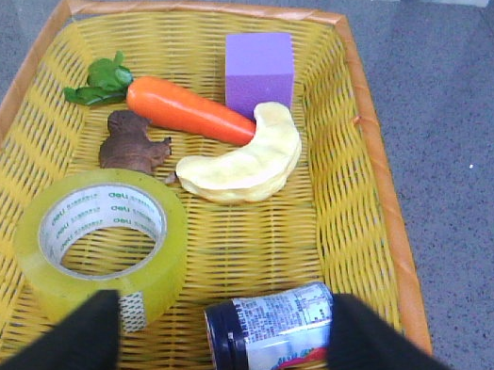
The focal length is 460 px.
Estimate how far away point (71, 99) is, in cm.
41.1
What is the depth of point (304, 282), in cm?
33.3
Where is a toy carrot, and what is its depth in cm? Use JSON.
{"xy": [186, 107], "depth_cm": 40.6}
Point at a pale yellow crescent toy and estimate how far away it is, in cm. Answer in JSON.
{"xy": [247, 160], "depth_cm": 36.5}
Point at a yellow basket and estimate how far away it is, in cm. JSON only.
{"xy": [370, 195], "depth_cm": 32.8}
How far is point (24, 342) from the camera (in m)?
0.298
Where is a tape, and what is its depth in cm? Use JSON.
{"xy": [103, 248], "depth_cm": 35.2}
